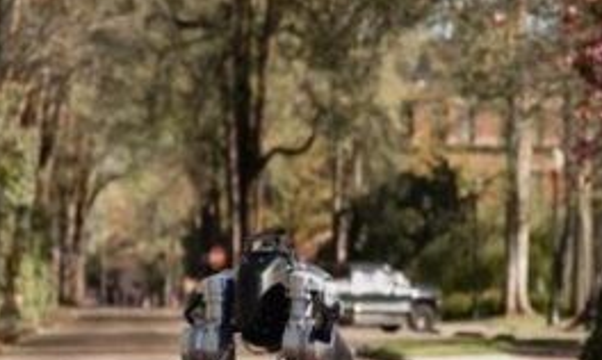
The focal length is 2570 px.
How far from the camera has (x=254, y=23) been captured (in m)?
62.1

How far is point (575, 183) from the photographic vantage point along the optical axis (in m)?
55.6

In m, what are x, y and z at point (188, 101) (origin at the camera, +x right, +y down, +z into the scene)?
(-2.94, -2.05, 67.08)

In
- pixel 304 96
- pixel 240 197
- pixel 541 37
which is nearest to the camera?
pixel 541 37

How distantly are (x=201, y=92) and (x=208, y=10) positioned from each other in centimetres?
265

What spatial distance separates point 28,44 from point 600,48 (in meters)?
29.9

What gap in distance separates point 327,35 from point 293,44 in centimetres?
1108

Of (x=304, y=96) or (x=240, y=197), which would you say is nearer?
(x=240, y=197)

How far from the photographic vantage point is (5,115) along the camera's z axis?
48.3 m

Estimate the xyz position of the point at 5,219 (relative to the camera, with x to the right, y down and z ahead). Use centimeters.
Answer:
(-592, 80, 5155)

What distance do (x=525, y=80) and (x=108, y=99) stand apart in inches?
1071

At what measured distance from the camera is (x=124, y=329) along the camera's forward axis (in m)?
67.2

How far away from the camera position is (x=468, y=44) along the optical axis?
57238mm

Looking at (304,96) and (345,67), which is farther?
(304,96)

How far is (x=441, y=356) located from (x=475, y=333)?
16.8 m

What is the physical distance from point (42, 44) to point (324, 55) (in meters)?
8.89

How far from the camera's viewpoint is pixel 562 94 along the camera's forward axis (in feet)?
171

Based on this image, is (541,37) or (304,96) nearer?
(541,37)

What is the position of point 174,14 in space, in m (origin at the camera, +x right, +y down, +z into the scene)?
(-3.30, -4.31, 67.28)

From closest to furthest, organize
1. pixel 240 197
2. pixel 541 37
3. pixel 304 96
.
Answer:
pixel 541 37
pixel 240 197
pixel 304 96

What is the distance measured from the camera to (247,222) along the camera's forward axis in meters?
63.3

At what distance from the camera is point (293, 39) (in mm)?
66868

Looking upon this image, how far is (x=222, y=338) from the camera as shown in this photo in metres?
10.2
